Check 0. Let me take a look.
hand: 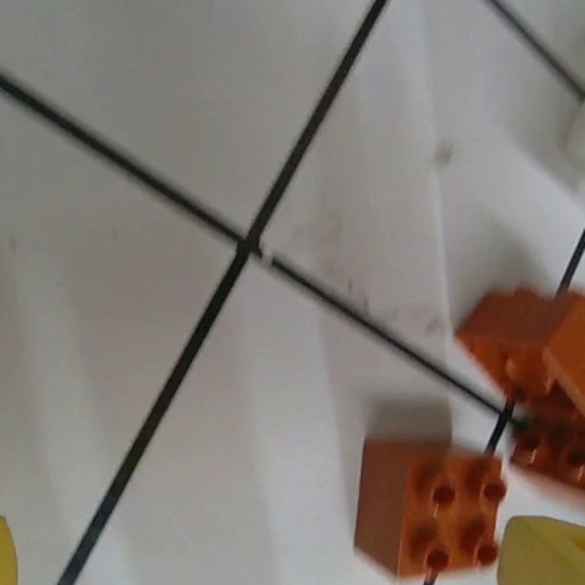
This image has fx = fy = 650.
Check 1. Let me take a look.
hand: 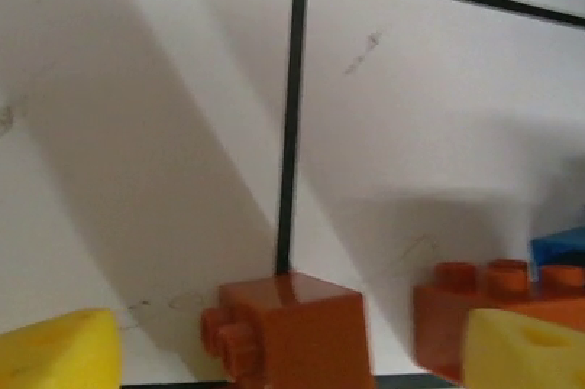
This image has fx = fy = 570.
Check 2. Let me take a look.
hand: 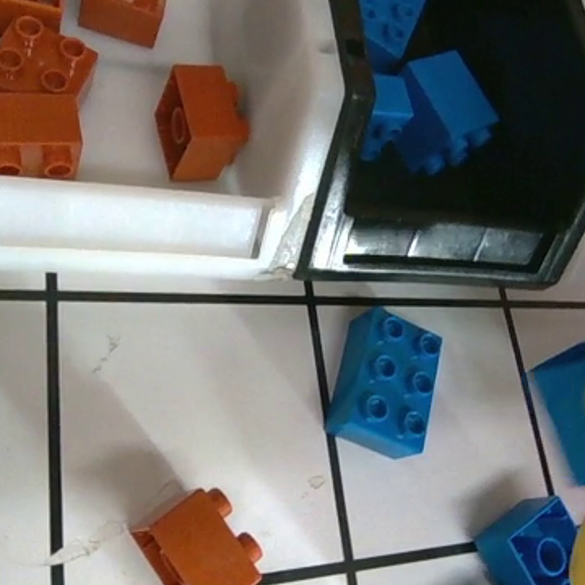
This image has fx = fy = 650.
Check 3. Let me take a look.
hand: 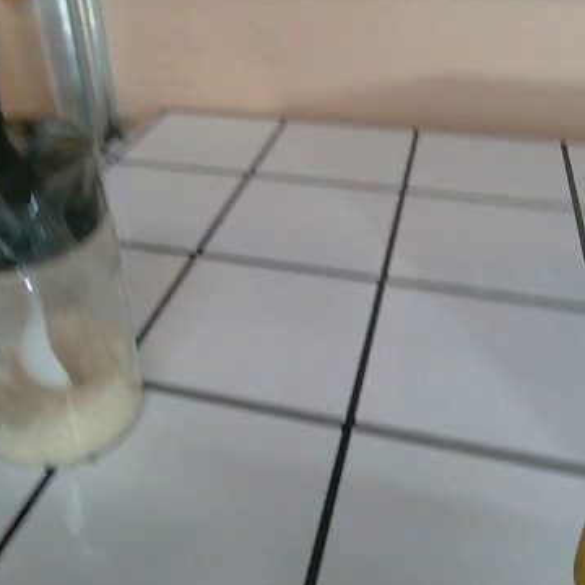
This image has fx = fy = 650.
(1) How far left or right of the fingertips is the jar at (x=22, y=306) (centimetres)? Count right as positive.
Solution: -7.0
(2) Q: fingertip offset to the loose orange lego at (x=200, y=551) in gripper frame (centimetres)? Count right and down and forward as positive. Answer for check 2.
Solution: [-1.4, 6.9, 6.3]
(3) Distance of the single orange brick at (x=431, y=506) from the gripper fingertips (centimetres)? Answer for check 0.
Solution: 7.8
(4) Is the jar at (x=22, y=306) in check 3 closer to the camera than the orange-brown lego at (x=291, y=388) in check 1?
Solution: nope
